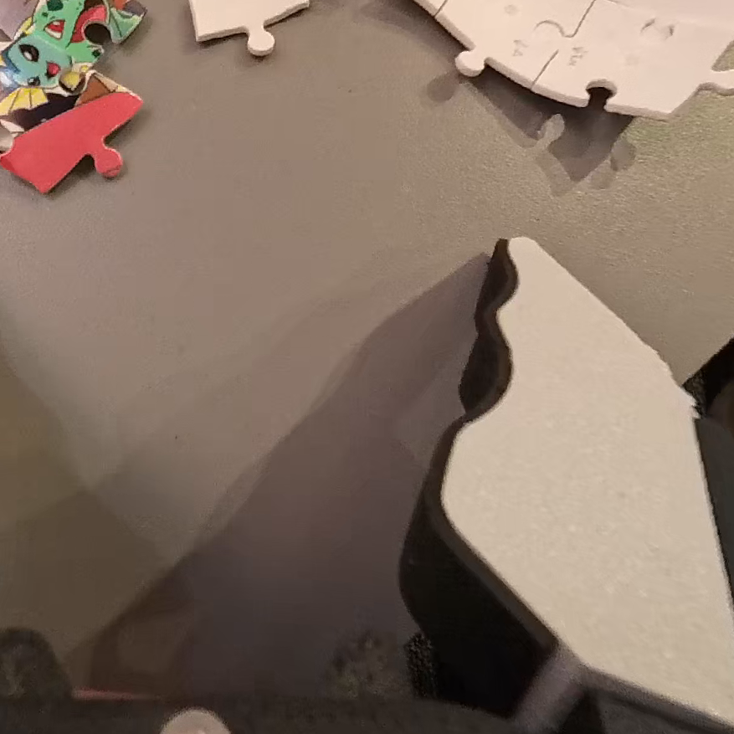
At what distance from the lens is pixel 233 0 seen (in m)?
0.133

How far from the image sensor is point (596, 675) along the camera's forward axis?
68mm

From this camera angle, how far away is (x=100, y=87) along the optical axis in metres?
0.121

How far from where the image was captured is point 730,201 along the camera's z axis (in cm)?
15.8

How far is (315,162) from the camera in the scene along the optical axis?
5.42 inches

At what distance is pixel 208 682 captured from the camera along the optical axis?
0.126 metres

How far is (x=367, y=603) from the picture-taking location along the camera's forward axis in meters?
0.134

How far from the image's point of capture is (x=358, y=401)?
137 mm

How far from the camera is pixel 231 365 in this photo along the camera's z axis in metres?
0.131
